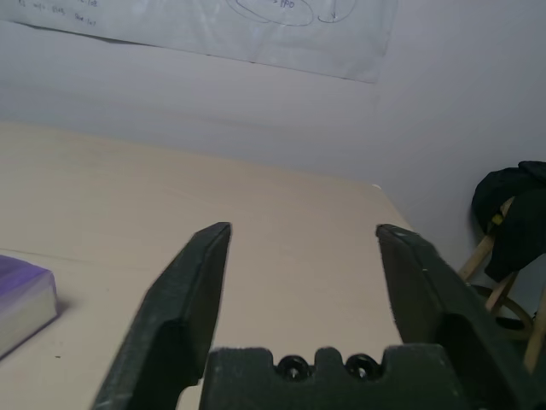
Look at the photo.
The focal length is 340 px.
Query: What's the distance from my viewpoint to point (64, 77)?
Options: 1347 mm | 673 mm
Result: 1347 mm
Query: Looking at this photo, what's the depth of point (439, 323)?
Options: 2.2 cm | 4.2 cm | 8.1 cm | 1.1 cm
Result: 8.1 cm
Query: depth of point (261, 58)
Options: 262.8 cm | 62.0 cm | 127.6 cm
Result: 127.6 cm
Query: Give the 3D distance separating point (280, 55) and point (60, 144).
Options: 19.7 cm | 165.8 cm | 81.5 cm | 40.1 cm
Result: 81.5 cm
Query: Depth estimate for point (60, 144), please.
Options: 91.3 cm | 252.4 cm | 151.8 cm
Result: 91.3 cm
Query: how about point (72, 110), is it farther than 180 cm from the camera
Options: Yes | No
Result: No
